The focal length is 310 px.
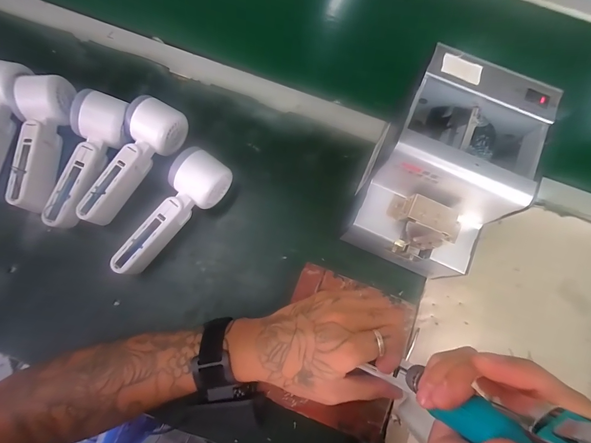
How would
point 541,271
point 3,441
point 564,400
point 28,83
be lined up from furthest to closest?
point 541,271, point 28,83, point 3,441, point 564,400

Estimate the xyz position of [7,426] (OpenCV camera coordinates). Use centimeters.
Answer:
(-23.6, 16.8, 24.5)

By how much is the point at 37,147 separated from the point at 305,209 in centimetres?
32.2

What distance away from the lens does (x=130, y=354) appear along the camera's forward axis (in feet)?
0.918

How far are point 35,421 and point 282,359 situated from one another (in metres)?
0.212

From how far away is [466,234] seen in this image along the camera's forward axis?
32.0cm

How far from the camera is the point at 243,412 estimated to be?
32.9 centimetres

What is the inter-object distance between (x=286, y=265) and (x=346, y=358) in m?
0.160

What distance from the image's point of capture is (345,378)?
0.271 meters

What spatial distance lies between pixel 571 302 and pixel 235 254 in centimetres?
41.1

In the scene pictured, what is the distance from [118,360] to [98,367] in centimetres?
1.6

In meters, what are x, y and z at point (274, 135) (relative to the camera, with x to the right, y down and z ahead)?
(-0.030, -0.116, 0.427)

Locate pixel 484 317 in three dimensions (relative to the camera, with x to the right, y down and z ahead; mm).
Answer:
(228, 116, 378)

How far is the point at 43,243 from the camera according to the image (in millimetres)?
362

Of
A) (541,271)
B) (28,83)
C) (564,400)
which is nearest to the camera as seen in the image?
(564,400)

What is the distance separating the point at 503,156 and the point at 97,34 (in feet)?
1.738

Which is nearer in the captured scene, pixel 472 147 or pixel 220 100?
pixel 472 147

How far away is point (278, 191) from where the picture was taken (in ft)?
1.357

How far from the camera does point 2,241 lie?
36.6 cm

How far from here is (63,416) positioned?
26.1cm

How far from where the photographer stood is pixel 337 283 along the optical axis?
342 millimetres

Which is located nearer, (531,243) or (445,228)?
(445,228)

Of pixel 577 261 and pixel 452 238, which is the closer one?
pixel 452 238
